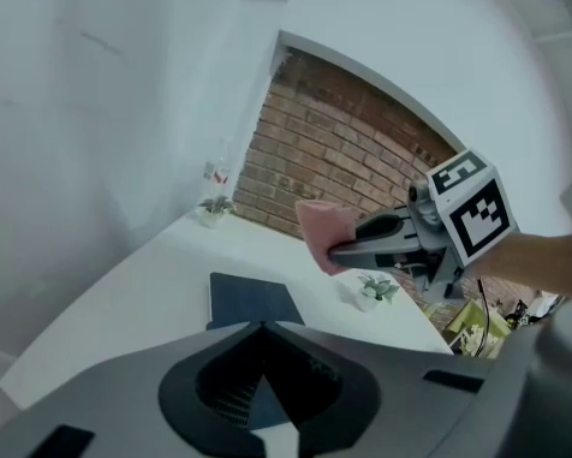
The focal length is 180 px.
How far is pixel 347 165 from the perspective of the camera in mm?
746

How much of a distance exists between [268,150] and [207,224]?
43.0 cm

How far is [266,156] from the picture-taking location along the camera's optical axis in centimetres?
70.3

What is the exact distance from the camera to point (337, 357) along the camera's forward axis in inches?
2.60

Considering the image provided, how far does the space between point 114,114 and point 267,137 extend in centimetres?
55.5

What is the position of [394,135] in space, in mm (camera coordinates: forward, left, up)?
(718, -493, 417)

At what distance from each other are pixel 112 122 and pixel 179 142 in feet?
0.84

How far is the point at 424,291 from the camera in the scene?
0.601ft

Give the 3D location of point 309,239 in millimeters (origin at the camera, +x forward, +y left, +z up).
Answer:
(221, -29, -13)

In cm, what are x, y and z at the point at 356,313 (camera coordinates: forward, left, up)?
(35.8, -15.3, -17.7)

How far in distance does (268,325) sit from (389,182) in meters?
0.89

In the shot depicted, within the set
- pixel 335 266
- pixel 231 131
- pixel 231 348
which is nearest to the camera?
pixel 231 348

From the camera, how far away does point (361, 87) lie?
0.64 metres

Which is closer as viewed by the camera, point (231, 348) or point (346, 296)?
point (231, 348)

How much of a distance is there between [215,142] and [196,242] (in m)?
0.32

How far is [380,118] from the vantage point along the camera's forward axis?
0.69m

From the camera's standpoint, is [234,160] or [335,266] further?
[234,160]

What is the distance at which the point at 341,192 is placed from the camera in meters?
0.78

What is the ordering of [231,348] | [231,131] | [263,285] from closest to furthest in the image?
[231,348] → [263,285] → [231,131]

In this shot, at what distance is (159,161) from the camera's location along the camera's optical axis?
375 millimetres

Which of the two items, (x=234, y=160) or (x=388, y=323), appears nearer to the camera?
(x=388, y=323)

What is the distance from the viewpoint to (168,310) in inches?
7.26

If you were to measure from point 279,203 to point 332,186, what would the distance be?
0.24 meters
